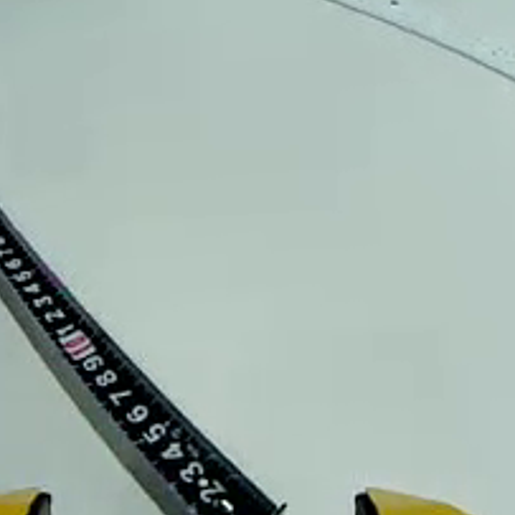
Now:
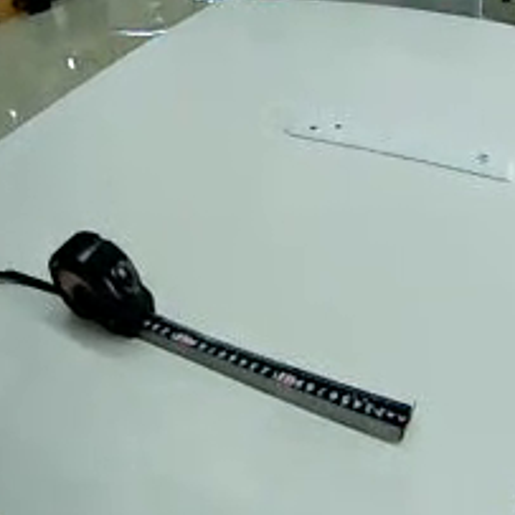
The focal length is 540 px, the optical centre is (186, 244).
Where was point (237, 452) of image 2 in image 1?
out of view
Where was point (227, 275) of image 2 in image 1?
[115, 147]
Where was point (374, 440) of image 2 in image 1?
out of view
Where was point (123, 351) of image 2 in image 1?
out of view
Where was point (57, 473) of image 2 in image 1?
out of view
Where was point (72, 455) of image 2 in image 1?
out of view
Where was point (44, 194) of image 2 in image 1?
out of view
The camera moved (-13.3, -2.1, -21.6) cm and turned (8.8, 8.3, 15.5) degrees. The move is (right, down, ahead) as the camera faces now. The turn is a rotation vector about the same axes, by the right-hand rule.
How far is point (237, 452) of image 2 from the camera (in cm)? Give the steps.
Same point in image 1: out of view, so can't triangulate
Depth ≈ 37.9 cm
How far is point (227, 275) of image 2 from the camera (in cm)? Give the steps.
Same point in image 1: (115, 147)
Lens distortion: small
With the camera's turn undone = (115, 147) rotated by (-8.8, -8.3, -15.5) degrees = (23, 262)
Shift in x = 23 - 227 = -204 px
Pixels from centre = 23 - 186 = -163 px
Depth = (focal length × move right - pixels from centre × move ahead) / shift = (540 × (-13.3) - (-163) × (-21.6)) / (-204) = (-7182 - 3520.8) / (-204) = -10702.8 / (-204) = 52.5 cm
